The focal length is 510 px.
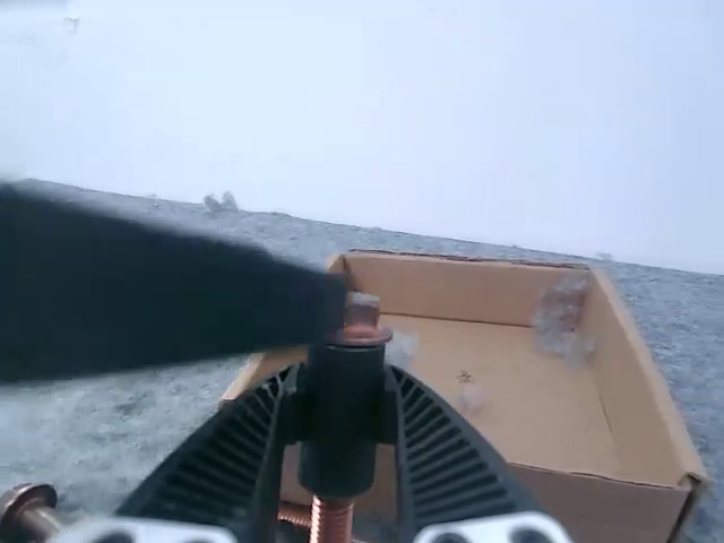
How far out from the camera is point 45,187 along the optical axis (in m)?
0.634

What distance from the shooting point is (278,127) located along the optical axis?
1.610ft

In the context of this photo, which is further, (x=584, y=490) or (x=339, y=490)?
(x=584, y=490)

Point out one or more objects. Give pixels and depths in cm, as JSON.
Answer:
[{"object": "black sleeve", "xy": [341, 420], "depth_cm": 11.3}]

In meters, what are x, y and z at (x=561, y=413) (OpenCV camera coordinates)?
(0.089, 0.067, 0.242)

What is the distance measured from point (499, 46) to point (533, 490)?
335mm

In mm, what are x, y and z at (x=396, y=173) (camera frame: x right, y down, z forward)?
(20, -89, 461)

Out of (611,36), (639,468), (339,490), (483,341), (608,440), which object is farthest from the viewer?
(611,36)

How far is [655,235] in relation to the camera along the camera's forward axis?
39.8 centimetres

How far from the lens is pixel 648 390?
0.646 feet

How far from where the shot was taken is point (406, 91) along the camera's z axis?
429 millimetres

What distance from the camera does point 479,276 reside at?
0.988ft

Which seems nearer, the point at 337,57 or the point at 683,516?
the point at 683,516

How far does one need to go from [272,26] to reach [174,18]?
4.29 inches

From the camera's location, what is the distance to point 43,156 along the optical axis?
25.07 inches

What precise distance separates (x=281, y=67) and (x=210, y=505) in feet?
1.478

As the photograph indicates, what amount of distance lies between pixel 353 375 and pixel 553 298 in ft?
0.699

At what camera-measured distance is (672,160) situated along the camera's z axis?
1.225 ft
